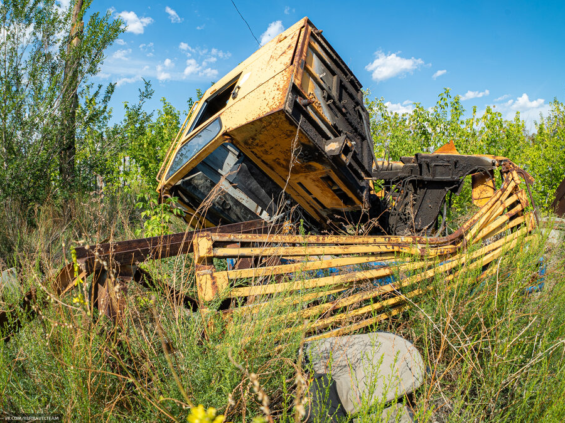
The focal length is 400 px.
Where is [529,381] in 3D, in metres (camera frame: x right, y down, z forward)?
(1.52, 1.05, 2.57)

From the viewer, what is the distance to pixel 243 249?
279 centimetres

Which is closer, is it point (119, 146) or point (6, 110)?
point (6, 110)

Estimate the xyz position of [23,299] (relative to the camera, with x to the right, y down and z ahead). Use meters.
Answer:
(-1.68, 0.57, 2.52)

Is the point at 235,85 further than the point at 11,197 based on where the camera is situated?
No

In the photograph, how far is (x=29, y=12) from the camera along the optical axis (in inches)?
256

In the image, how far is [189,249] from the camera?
317 centimetres

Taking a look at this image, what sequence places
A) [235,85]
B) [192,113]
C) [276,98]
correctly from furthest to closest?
1. [192,113]
2. [235,85]
3. [276,98]

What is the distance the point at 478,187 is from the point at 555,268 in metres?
2.17

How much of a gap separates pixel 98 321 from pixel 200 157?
283cm

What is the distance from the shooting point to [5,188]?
6075mm

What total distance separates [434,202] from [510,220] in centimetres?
127

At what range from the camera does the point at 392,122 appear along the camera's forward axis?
10.3 metres

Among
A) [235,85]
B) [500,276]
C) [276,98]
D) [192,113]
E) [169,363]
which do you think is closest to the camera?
[169,363]

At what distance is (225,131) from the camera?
4408 mm

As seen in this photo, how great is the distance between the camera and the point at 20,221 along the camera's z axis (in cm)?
617

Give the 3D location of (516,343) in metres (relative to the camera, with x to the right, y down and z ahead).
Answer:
(1.47, 0.83, 2.62)

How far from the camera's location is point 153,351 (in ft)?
7.13

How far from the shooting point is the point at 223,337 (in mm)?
2463

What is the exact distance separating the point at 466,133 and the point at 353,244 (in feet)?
21.4

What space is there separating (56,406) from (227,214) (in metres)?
3.09

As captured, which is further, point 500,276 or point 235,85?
point 235,85

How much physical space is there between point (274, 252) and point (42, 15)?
654 cm
